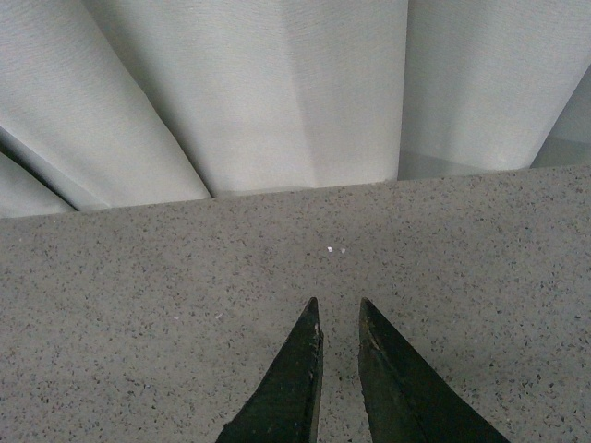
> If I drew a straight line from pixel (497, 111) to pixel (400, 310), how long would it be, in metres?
about 0.152 metres
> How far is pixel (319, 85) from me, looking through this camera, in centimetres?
about 20.8 centimetres
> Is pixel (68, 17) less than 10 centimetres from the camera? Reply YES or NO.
NO
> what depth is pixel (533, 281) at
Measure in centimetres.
about 24.5 centimetres
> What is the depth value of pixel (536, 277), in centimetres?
about 24.6 centimetres
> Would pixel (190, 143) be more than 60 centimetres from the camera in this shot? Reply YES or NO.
NO
